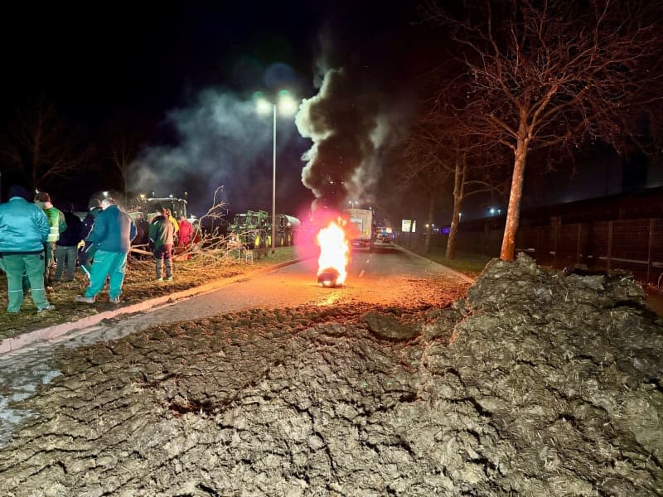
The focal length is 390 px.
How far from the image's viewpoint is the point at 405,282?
11.6 m

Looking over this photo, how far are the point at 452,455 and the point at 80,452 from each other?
2.65 m

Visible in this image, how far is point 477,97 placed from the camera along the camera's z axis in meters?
12.9

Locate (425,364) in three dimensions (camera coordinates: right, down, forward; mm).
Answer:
(935, 1158, 3834)

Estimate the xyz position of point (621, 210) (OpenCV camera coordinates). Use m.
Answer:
(11.58, -1.50, 15.37)

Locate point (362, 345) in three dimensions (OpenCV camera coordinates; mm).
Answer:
(345, 1081, 4281)

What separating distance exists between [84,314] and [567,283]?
7217 millimetres

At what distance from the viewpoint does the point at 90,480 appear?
253cm

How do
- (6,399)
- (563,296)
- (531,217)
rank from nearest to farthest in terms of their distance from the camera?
(6,399), (563,296), (531,217)

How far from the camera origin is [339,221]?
18266 millimetres

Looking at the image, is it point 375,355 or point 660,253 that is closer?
point 375,355

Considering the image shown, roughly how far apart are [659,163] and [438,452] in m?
30.2

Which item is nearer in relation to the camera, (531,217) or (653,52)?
(653,52)

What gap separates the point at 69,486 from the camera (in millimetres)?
2486

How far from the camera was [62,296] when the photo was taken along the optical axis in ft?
24.4

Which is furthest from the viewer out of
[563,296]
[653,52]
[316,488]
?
[653,52]

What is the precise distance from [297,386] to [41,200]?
710 cm

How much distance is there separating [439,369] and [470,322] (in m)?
0.89

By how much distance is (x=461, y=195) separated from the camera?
2127 cm

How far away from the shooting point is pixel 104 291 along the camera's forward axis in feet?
26.6

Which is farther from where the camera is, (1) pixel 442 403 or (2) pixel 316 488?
(1) pixel 442 403

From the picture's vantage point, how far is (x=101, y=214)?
684cm

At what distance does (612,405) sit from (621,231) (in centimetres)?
1167
